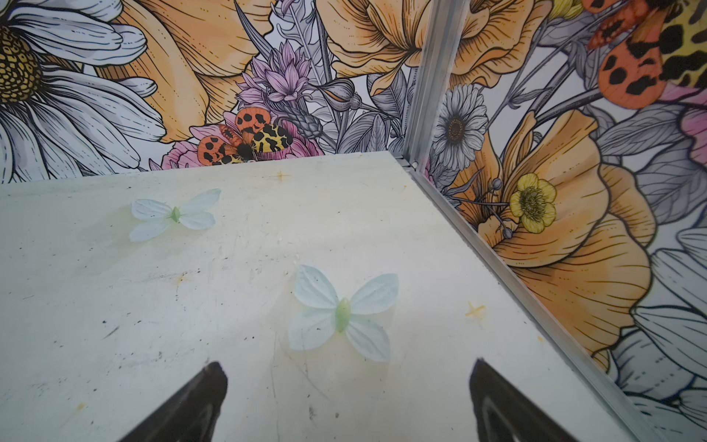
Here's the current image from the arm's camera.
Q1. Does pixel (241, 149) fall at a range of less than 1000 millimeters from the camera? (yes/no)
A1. yes

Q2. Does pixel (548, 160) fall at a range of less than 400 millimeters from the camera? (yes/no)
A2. yes

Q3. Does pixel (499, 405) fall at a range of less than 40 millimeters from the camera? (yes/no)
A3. no

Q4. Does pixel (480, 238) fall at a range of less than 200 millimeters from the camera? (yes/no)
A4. no

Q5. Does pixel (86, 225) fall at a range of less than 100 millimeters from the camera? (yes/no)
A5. no

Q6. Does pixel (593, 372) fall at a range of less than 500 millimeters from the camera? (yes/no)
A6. yes

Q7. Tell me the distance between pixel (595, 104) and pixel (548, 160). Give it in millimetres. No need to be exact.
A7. ~58 millimeters

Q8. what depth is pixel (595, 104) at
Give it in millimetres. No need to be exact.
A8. Around 220 millimeters.

